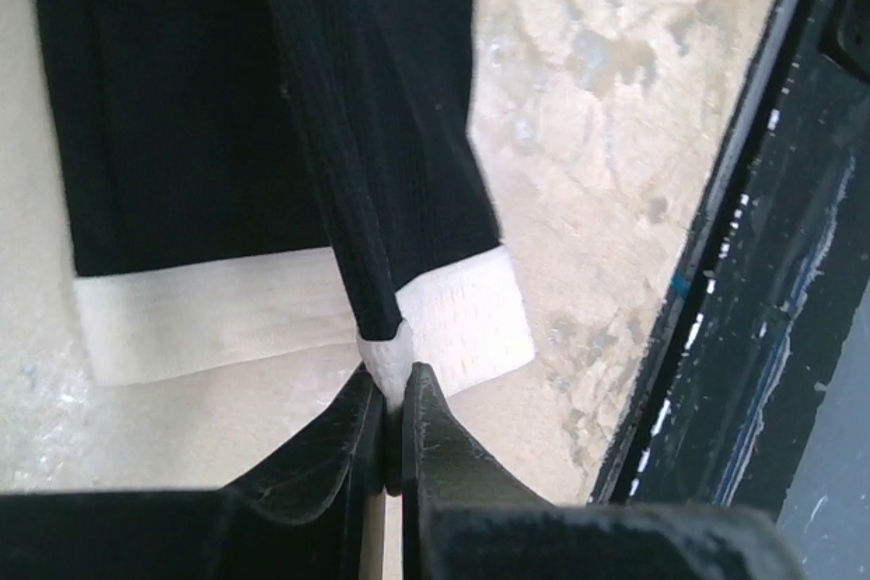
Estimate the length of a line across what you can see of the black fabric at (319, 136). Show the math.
Real size ≈ 13.6 cm
Edge pixels: (58, 136), (465, 136)
Size in pixels = 465 - 58 = 407 px
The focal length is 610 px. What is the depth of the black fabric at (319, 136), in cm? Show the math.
Depth = focal length * real size / size in pixels = 610 * 13.6 / 407 = 20.4 cm
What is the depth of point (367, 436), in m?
0.096
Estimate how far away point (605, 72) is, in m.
0.260
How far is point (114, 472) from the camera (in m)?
0.201
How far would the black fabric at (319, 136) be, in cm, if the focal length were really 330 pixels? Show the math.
Depth = focal length * real size / size in pixels = 330 * 13.6 / 407 = 11.0 cm
